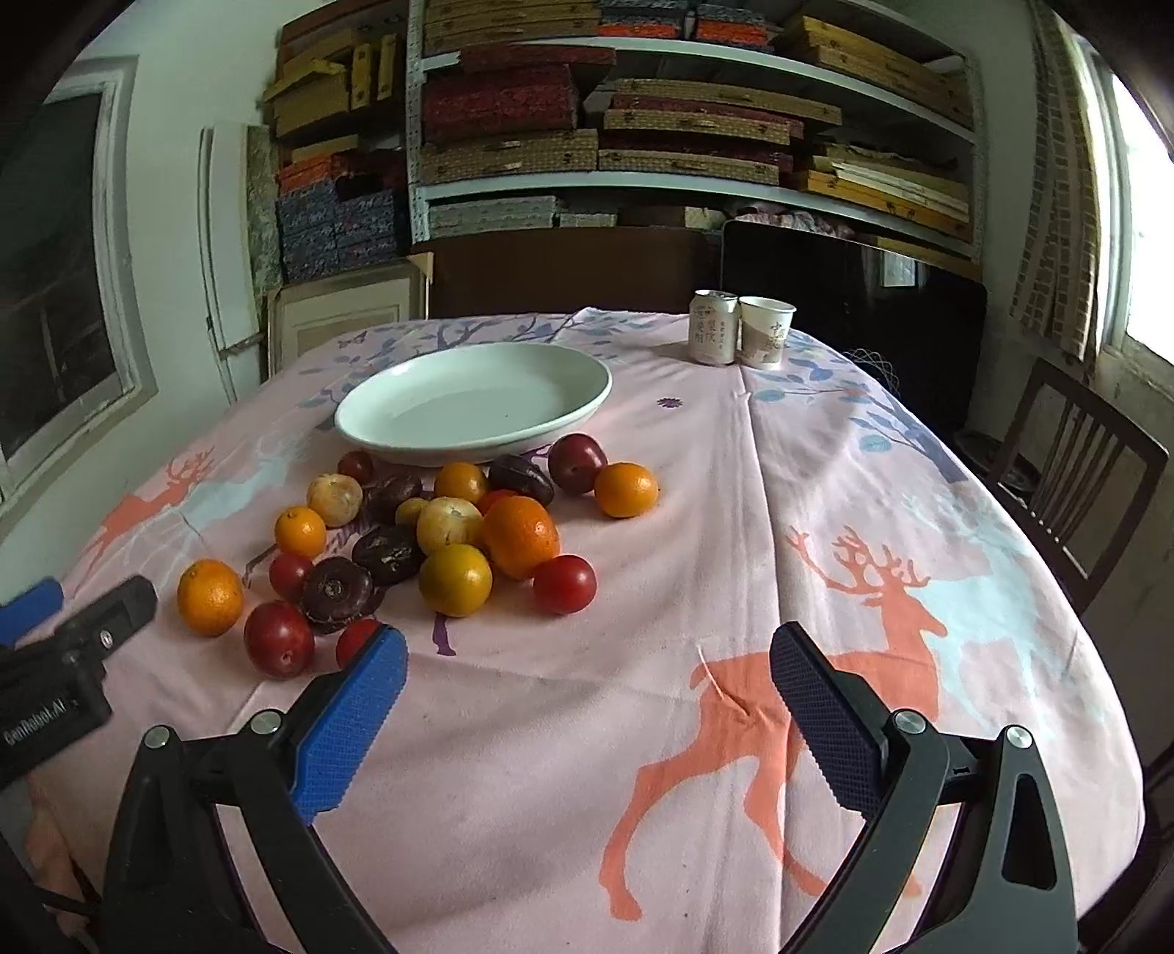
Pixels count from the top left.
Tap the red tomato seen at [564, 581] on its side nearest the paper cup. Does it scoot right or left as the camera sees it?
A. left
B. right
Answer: A.
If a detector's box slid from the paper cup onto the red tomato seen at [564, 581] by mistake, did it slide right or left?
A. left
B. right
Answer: A.
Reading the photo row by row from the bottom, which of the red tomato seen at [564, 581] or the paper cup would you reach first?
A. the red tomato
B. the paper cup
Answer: A.
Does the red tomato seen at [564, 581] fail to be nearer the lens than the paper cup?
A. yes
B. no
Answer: B.
